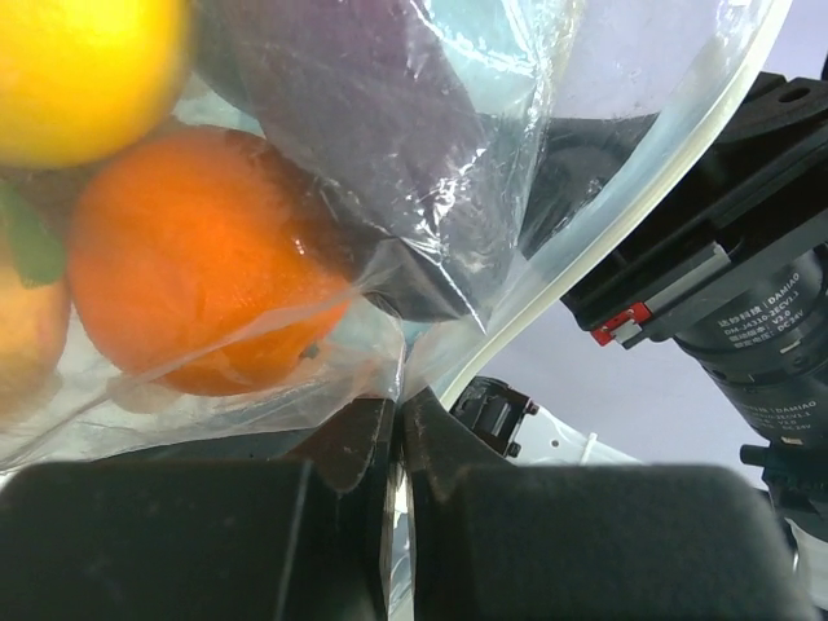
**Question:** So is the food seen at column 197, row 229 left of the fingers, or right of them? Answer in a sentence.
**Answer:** For alignment with the food seen at column 197, row 229, the direction of travel is left.

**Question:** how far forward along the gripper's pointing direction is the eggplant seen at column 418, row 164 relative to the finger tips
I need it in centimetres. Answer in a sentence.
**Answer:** Measured along the approach axis, the fingertips are short of the eggplant seen at column 418, row 164 by 1.4 cm.

